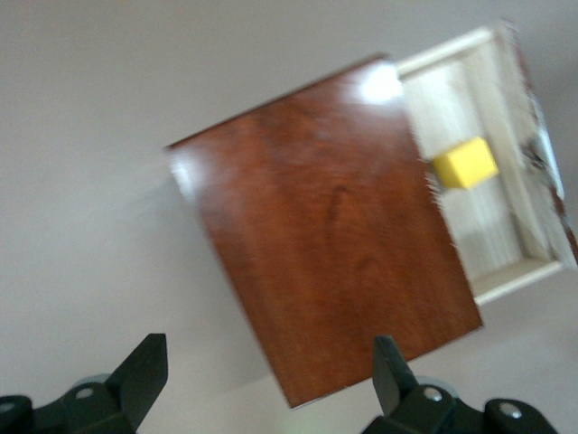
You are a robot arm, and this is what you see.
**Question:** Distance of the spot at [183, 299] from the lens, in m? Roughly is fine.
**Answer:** 0.62 metres

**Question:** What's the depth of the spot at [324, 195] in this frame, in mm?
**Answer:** 390 millimetres

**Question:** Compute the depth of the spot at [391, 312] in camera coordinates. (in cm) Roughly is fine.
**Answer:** 41 centimetres

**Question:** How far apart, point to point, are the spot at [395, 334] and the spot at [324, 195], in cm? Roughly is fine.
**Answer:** 19 centimetres

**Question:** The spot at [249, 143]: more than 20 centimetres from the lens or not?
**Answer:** yes

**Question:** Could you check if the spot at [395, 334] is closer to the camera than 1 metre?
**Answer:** yes

